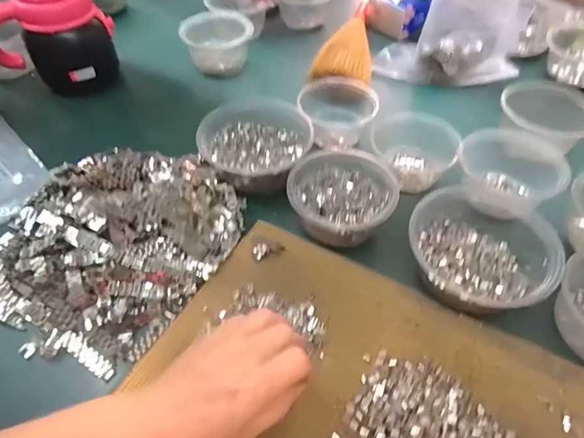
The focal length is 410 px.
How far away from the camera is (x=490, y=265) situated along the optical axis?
403mm

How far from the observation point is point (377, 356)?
363 millimetres

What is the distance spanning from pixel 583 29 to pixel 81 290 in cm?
84.7

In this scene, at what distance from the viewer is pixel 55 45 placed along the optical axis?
1.878ft

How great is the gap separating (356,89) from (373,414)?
41.5cm

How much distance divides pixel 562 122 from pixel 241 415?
49.5 cm

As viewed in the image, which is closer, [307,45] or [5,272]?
[5,272]

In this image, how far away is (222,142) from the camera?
512 millimetres

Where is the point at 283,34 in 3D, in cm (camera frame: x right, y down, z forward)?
(-1.6, -34.8, 78.3)

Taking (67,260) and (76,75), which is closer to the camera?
(67,260)

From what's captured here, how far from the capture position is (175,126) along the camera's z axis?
0.801 metres

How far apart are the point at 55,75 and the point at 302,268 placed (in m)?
0.473

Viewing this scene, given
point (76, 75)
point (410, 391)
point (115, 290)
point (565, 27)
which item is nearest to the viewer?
point (410, 391)

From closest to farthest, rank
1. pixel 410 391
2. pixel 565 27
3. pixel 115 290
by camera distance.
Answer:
pixel 410 391, pixel 115 290, pixel 565 27

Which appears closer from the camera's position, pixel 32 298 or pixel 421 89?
pixel 32 298

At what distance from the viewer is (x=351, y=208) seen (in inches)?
16.91

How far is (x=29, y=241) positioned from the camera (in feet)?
1.382

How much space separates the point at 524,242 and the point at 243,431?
34.2 centimetres

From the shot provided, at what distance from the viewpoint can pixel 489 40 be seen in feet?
2.222

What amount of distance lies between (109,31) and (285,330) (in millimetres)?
570

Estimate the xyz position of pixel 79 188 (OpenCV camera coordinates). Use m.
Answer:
(-0.223, -0.032, 0.440)

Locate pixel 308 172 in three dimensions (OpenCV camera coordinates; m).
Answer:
(0.019, -0.052, 0.463)

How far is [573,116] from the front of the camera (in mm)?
503
